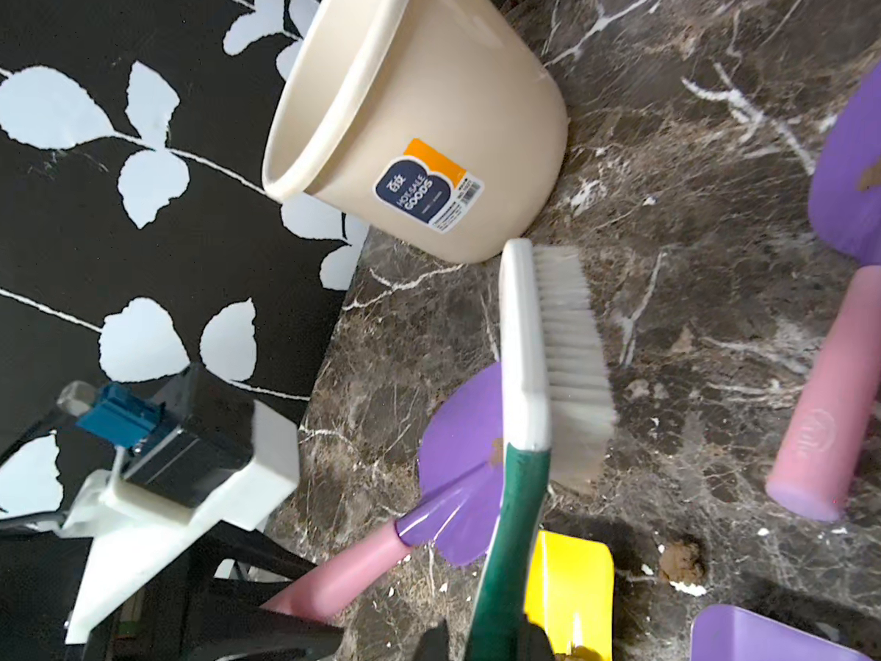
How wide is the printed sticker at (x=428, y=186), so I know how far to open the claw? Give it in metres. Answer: approximately 0.064 m
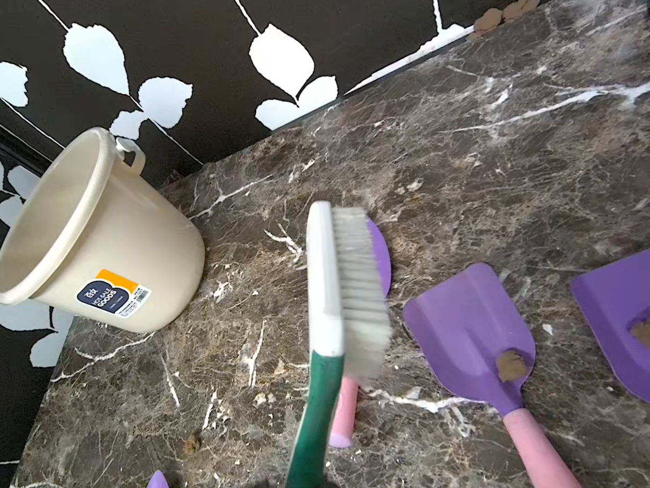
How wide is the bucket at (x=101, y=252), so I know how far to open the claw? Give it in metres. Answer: approximately 0.246 m
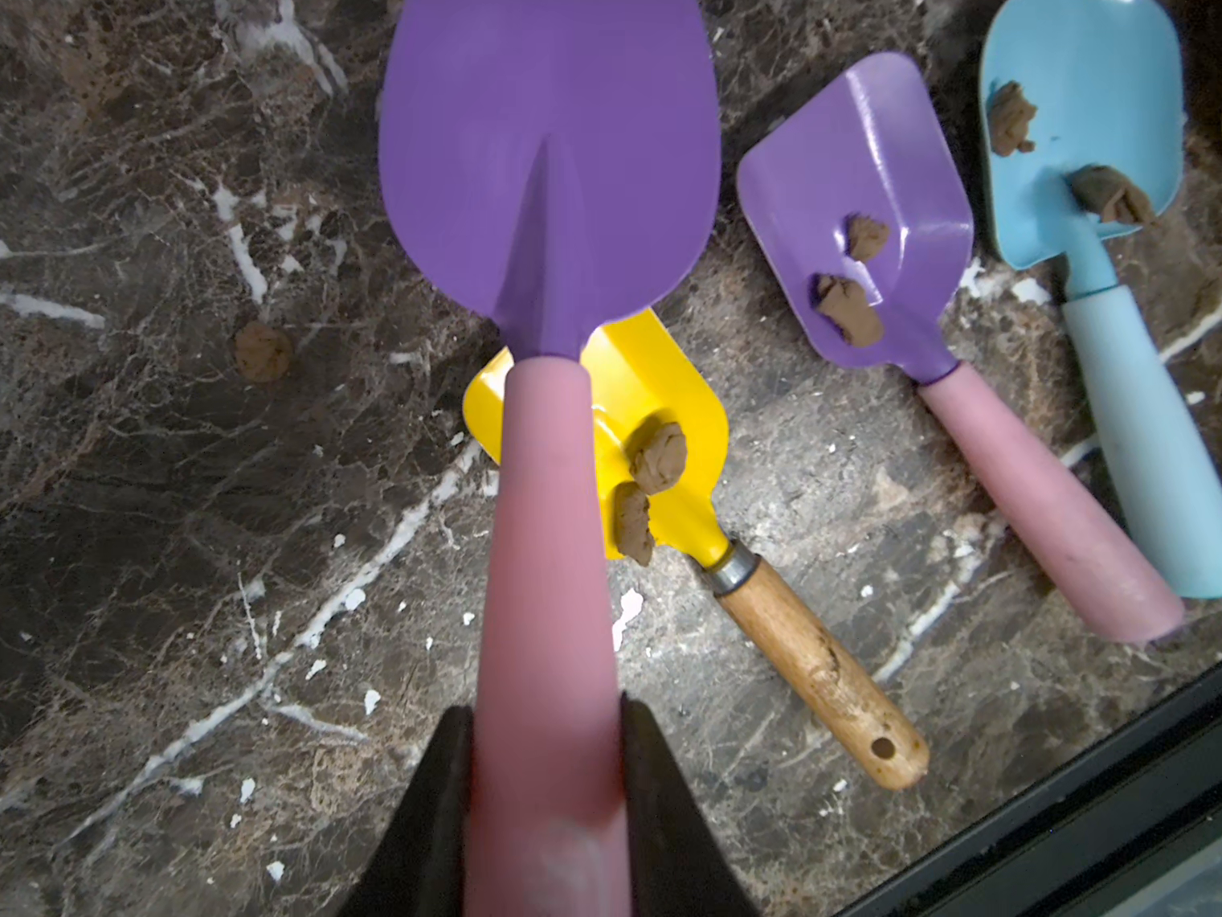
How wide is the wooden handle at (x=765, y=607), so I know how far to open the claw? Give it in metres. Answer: approximately 0.021 m
